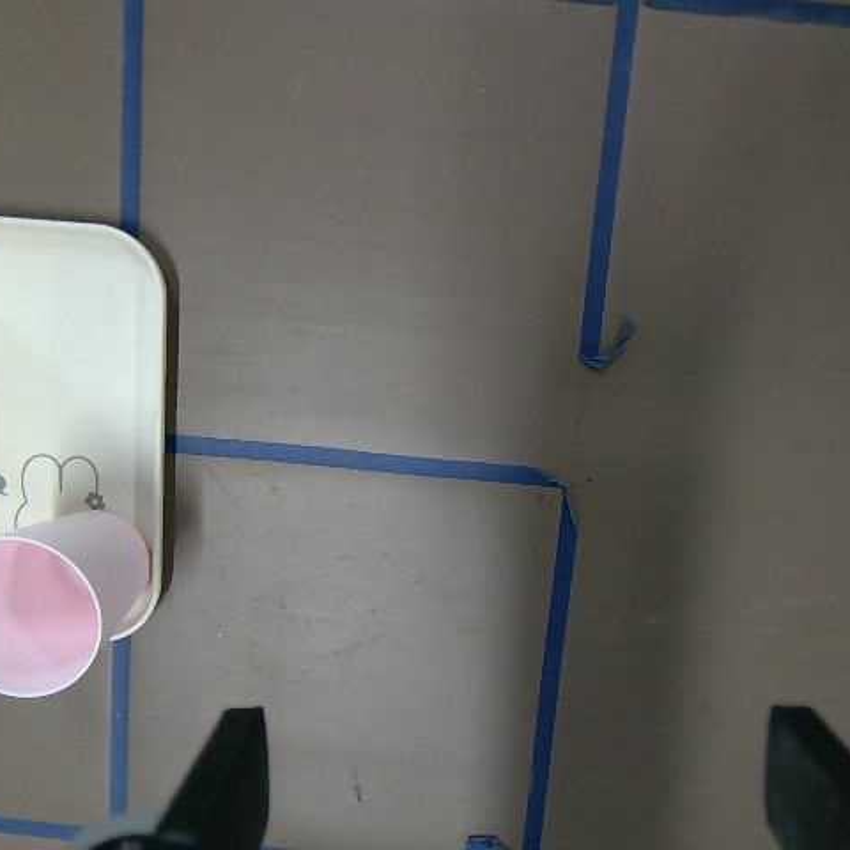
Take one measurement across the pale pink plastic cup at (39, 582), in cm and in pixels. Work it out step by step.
True span: about 7.6 cm
Opposite edges: (23, 528), (71, 682)
Span in the image = sqrt((71 - 23)^2 + (682 - 528)^2) = 161 px
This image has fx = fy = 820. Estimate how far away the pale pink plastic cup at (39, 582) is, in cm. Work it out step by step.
Distance from the camera = focal length * true span / span in the image = 820 * 7.6 / 161 = 38.7 cm
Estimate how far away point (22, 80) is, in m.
0.410
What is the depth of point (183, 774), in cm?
47.3
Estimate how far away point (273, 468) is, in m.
0.440
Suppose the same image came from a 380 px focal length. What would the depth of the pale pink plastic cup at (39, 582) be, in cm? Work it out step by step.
Distance from the camera = focal length * true span / span in the image = 380 * 7.6 / 161 = 17.9 cm
